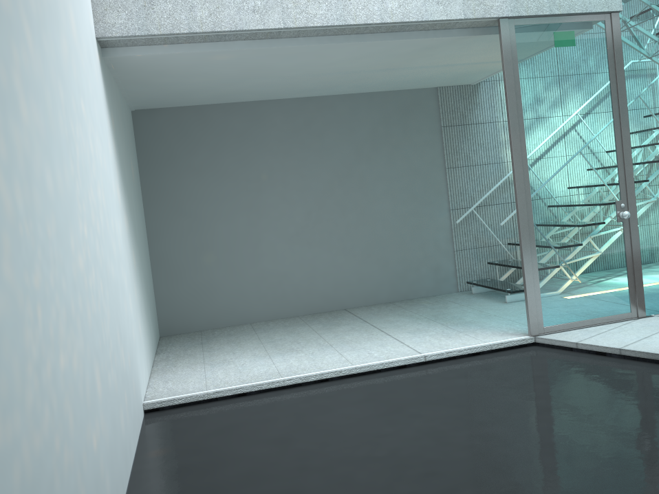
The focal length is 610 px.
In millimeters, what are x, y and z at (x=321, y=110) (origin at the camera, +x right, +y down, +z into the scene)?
(-74, -1262, 5618)

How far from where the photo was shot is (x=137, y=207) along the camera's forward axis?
15.3 ft

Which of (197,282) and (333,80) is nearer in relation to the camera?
(333,80)

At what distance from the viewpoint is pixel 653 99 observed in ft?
13.5

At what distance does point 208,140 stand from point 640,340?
372cm

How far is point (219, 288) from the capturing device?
5480mm

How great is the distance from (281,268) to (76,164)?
3456 millimetres

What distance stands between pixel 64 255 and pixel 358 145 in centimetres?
415

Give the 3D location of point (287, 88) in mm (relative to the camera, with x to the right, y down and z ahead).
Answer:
(-355, -1331, 5070)

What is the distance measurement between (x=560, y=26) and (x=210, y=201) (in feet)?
10.3

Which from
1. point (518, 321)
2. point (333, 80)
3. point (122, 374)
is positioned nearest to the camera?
point (122, 374)

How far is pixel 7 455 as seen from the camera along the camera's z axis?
113cm

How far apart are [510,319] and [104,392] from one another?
124 inches

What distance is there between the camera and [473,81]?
578 centimetres

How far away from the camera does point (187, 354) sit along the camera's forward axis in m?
4.58

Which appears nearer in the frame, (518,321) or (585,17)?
(585,17)

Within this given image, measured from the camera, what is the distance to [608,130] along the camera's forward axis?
4.05 metres

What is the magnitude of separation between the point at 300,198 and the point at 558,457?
12.0ft

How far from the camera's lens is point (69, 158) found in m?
2.10

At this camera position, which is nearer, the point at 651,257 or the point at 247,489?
the point at 247,489

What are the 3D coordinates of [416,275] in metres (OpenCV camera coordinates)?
(0.84, 0.27, 5.90)

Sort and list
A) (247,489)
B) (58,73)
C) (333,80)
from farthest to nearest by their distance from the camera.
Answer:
(333,80)
(247,489)
(58,73)

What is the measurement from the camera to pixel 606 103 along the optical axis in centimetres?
403
